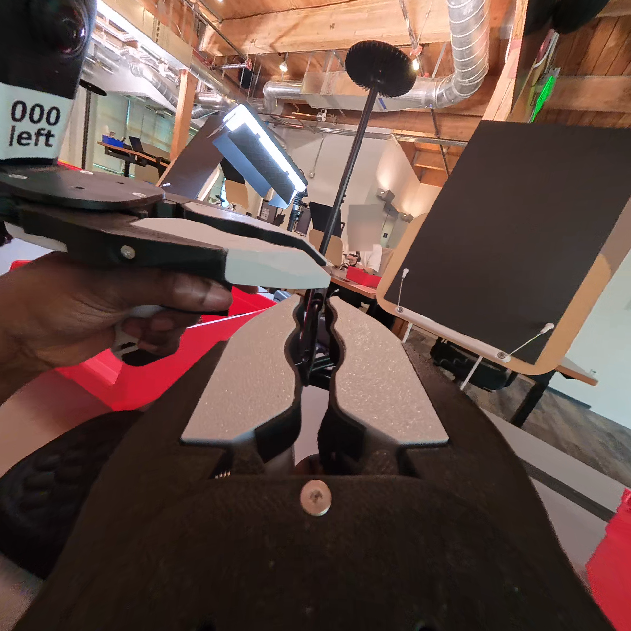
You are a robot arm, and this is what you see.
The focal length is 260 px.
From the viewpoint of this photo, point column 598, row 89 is 282 cm away.
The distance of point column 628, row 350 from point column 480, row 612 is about 516 cm.
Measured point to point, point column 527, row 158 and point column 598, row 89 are 407 cm apart.
